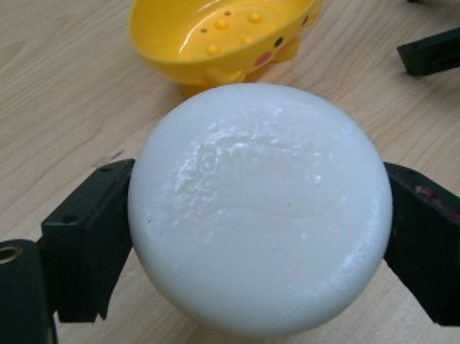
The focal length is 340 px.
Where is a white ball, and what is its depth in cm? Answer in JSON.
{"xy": [261, 196], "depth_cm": 7.5}
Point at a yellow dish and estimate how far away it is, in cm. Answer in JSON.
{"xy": [215, 26], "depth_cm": 19.3}
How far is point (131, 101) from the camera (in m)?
0.204
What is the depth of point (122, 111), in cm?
20.1
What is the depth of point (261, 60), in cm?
16.7
